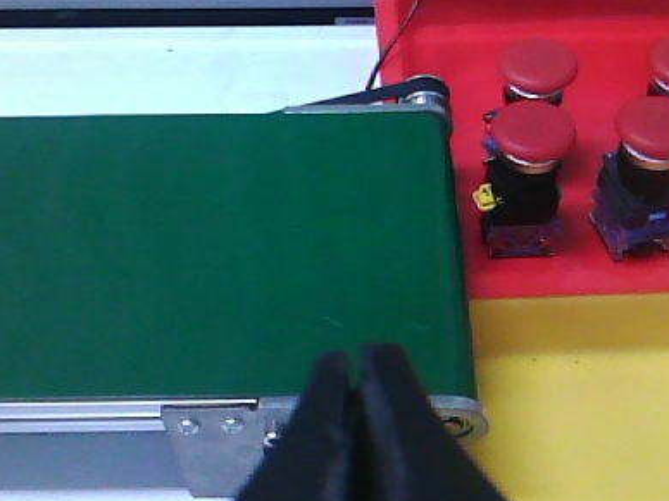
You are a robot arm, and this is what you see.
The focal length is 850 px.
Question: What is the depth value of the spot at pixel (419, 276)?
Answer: 0.331 metres

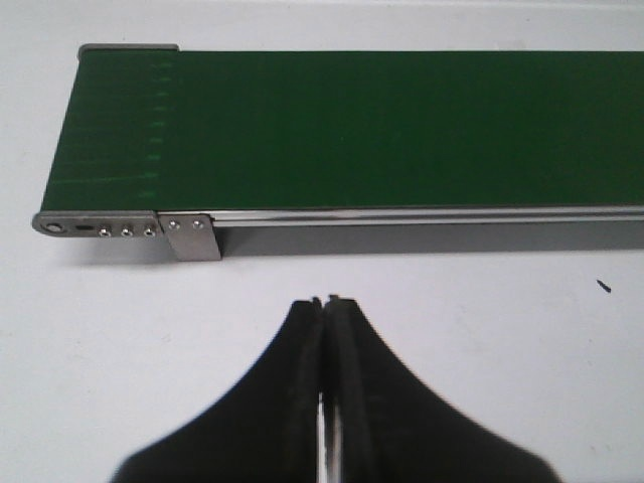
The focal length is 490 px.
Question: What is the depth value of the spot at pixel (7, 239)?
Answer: 0.388 metres

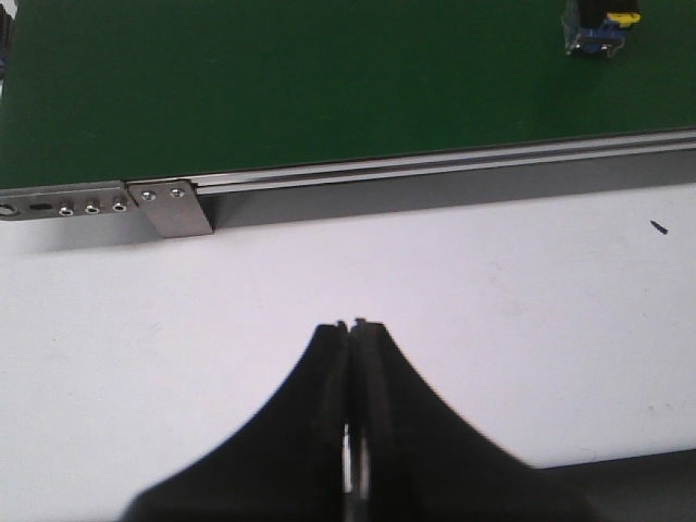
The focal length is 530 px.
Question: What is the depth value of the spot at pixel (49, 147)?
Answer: 0.302 metres

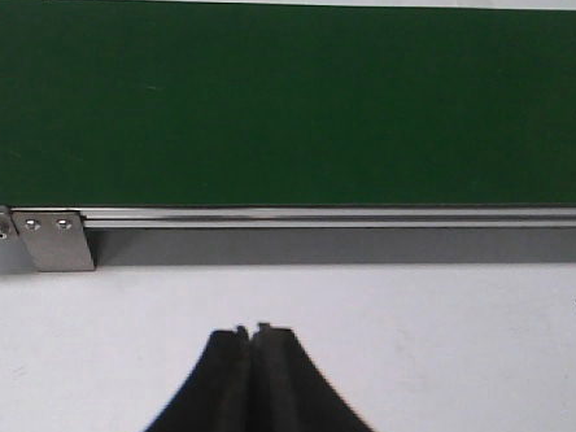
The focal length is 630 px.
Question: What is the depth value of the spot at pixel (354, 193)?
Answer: 0.346 metres

